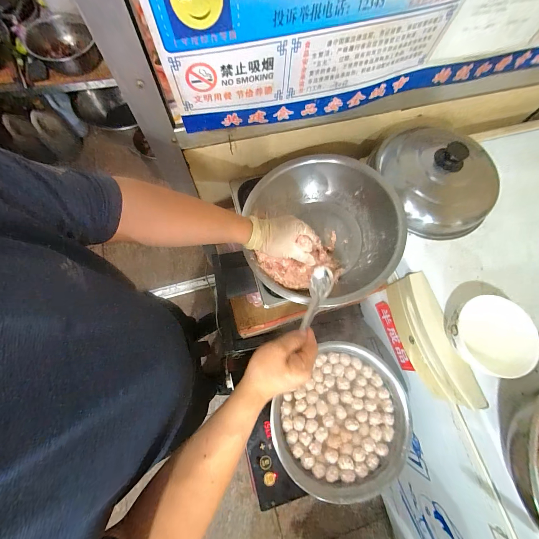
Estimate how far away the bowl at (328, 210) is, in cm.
53.9
